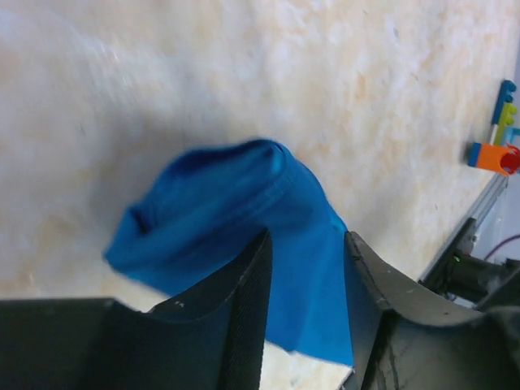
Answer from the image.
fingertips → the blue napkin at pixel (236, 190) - 37 millimeters.
